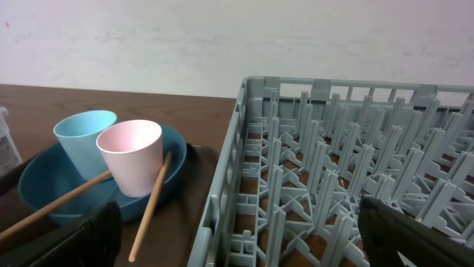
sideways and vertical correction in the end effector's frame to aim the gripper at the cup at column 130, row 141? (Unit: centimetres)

It's 14.4 cm to the left and 7.6 cm down.

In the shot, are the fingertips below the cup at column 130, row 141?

Yes.

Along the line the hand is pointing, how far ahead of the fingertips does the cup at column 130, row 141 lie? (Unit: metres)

Around 0.220 m to go.

